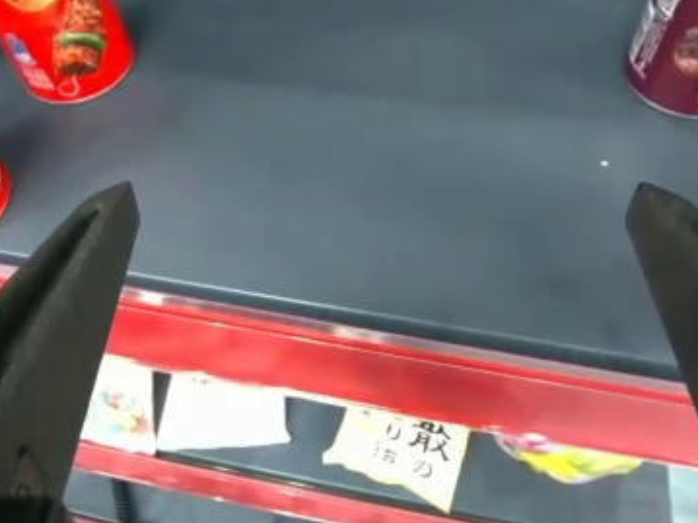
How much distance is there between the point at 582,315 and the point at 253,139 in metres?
0.18

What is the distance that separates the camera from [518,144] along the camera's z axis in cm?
32.5

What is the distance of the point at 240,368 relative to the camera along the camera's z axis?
0.30 m

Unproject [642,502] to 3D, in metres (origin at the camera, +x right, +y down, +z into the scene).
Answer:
(0.272, 0.224, 0.621)

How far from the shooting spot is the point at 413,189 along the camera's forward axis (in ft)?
1.02

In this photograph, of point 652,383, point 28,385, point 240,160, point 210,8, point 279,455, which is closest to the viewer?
point 28,385

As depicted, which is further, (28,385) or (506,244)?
(506,244)

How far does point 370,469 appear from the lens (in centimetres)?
62.8

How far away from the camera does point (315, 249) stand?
29.7cm

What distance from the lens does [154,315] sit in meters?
0.29

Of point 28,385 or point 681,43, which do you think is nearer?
point 28,385

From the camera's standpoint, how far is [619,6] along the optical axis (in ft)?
1.25

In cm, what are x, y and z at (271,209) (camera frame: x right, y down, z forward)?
(-3.8, -2.5, 31.0)

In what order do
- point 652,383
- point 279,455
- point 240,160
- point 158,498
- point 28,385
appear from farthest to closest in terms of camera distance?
point 158,498, point 279,455, point 240,160, point 652,383, point 28,385

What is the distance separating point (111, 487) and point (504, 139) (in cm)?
92.1

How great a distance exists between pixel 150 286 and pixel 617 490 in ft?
1.71

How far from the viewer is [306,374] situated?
290mm

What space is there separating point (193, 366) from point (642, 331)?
0.646ft

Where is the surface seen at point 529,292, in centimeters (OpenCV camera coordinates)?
(7.7, 1.3, 28.0)

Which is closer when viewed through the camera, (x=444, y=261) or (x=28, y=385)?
(x=28, y=385)

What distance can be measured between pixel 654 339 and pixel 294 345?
5.84 inches

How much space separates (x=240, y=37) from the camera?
379mm

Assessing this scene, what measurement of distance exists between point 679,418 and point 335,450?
1.377 feet
